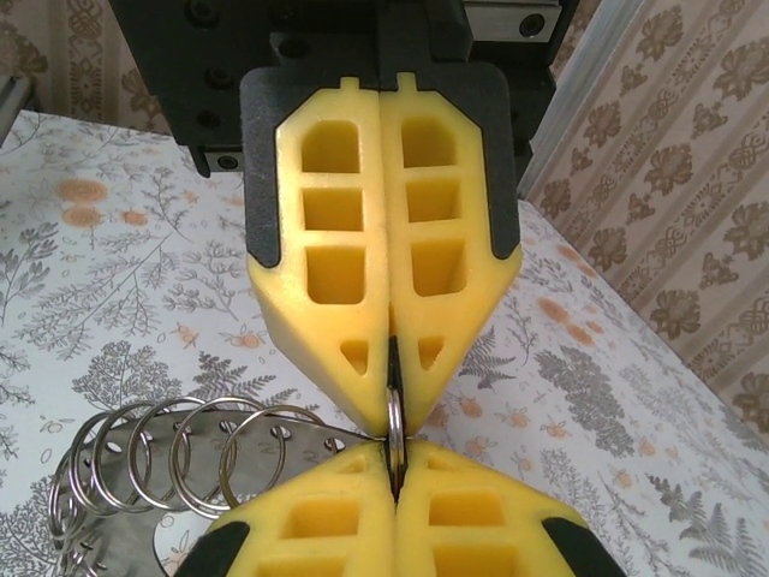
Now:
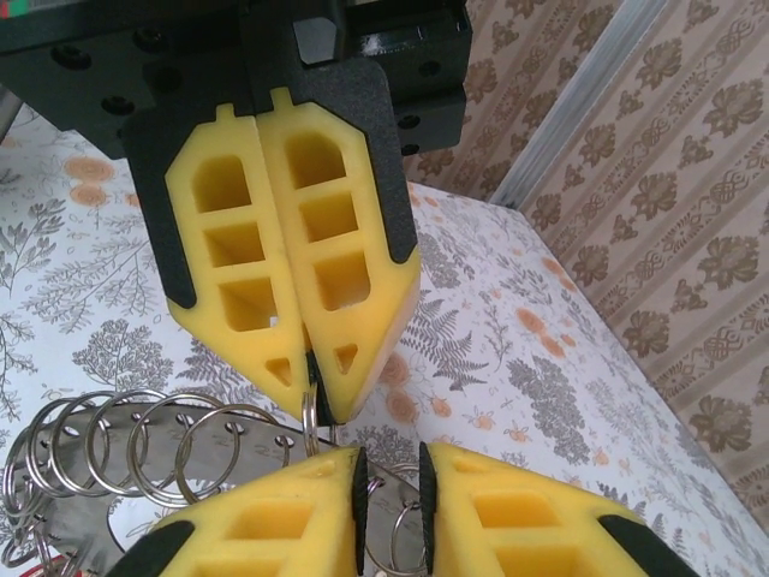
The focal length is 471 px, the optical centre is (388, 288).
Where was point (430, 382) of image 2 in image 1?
[457, 382]
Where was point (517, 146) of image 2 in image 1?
hidden
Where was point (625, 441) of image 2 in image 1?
[669, 428]
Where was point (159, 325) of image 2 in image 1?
[163, 344]
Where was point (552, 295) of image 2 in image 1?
[571, 282]
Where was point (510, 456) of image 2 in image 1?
[550, 453]
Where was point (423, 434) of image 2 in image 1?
[455, 437]
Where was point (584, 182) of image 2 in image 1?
[592, 164]
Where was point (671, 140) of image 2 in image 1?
[680, 110]
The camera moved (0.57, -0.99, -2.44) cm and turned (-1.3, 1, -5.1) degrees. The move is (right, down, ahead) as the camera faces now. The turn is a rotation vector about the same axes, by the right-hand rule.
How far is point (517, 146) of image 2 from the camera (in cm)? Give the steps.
Same point in image 1: hidden, so can't triangulate
Estimated depth ≈ 83.1 cm
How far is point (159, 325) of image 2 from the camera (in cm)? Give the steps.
Same point in image 1: (163, 344)
Lens distortion: small
With the camera's turn undone = (163, 344) rotated by (1.3, -1, 5.1) degrees = (150, 313)
Parallax in y = 313 - 325 = -12 px
Pixels from centre = 313 - 288 = 25 px
Depth = (focal length × move down - pixels from centre × move ahead) / parallax = (471 × (-0.99) - 25 × (-2.44)) / (-12) = (-466.29 - (-61)) / (-12) = -405.29 / (-12) = 33.8 cm
